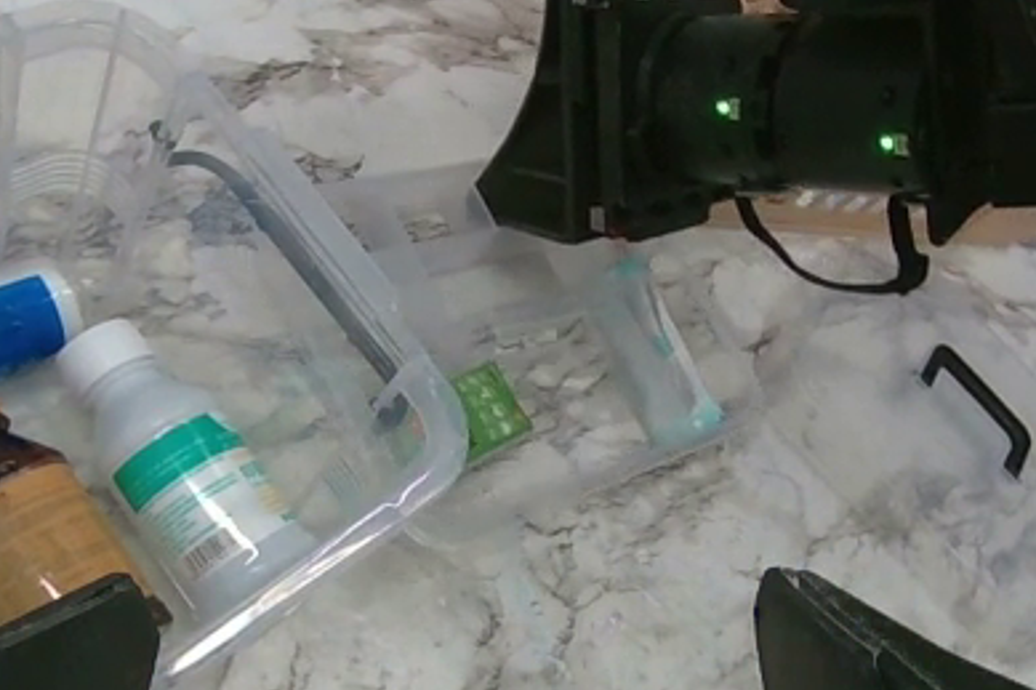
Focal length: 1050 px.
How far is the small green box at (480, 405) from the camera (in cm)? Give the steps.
Physical span ≈ 3.3 cm
Edges: (464, 373), (502, 446)
Span in the image = √((502 − 464)² + (446 − 373)²) = 82 px
Depth = focal length × physical span ÷ span in the image = 1050 × 3.3 ÷ 82 = 42.3 cm
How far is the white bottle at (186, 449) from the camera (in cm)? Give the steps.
Physical span ≈ 4.0 cm
Edges: (120, 498), (226, 421)
Span in the image = √((226 − 120)² + (498 − 421)²) = 131 px
Depth = focal length × physical span ÷ span in the image = 1050 × 4.0 ÷ 131 = 32.1 cm
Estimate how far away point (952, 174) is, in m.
0.302
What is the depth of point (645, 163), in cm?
37.6
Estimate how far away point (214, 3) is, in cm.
45.8
